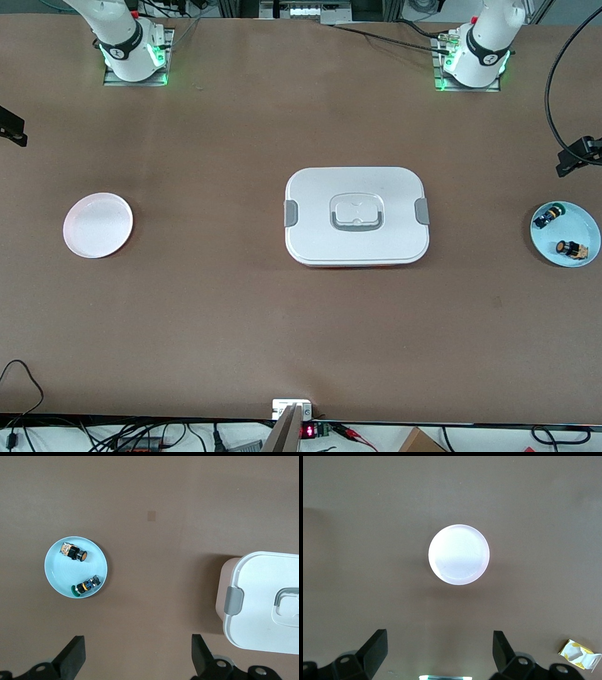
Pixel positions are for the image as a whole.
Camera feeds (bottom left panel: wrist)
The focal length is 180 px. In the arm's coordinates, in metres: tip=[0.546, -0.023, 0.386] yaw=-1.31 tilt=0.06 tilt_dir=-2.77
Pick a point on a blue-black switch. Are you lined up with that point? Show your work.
Blue-black switch: at (85, 586)
Going straight down, the gripper lands at: (146, 571)
Offset right in the picture ≈ -0.177 m
Offset up in the picture ≈ -0.036 m
Picture right, in the arm's axes = (cos(yaw), sin(yaw)) = (cos(-1.31), sin(-1.31)) = (0.258, -0.966)
Picture up, in the arm's axes = (-sin(yaw), cos(yaw)) = (0.966, 0.258)
Move = offset right * picture right + offset up * picture up = -0.177 * (0.258, -0.966) + (-0.036) * (0.966, 0.258) = (-0.080, 0.162) m
Goal = tip + move = (0.546, -0.023) + (-0.080, 0.162) = (0.466, 0.139) m
Distance to move = sqrt((-0.080)^2 + 0.162^2) = 0.181 m
Lined up (within 0.02 m)? 0.181 >= 0.02, so no
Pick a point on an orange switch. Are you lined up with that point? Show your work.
Orange switch: at (73, 552)
Going straight down, the gripper lands at: (146, 571)
Offset right in the picture ≈ -0.206 m
Offset up in the picture ≈ 0.062 m
Picture right, in the arm's axes = (cos(yaw), sin(yaw)) = (cos(-1.31), sin(-1.31)) = (0.258, -0.966)
Picture up, in the arm's axes = (-sin(yaw), cos(yaw)) = (0.966, 0.258)
Move = offset right * picture right + offset up * picture up = -0.206 * (0.258, -0.966) + 0.062 * (0.966, 0.258) = (0.007, 0.215) m
Goal = tip + move = (0.546, -0.023) + (0.007, 0.215) = (0.553, 0.192) m
Distance to move = sqrt(0.007^2 + 0.215^2) = 0.215 m
Lined up (within 0.02 m)? 0.215 >= 0.02, so no
